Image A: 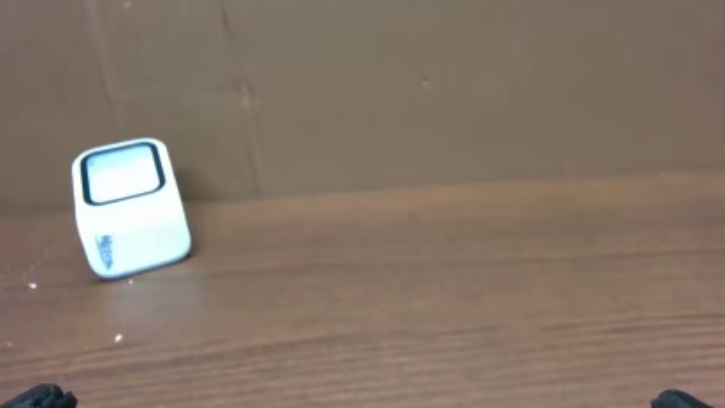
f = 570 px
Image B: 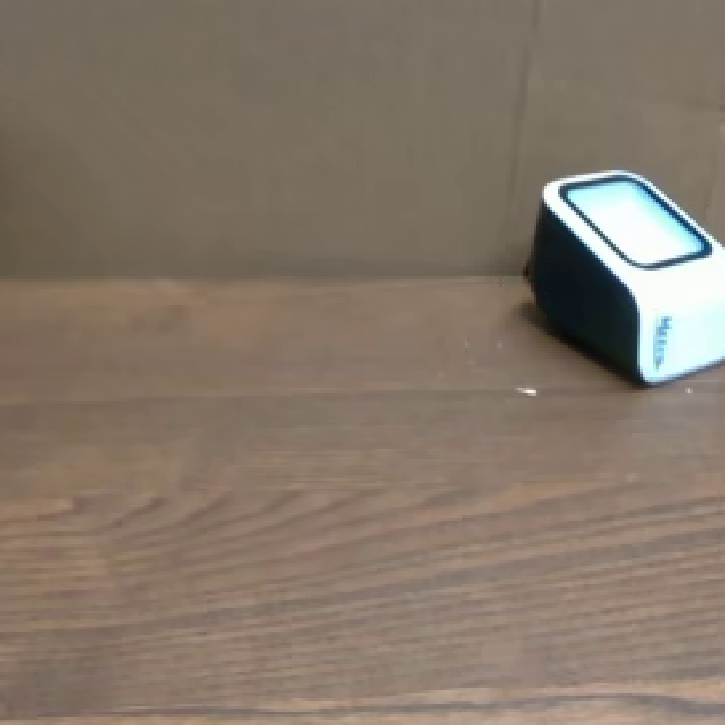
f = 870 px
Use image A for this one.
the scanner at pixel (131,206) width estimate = 89 mm
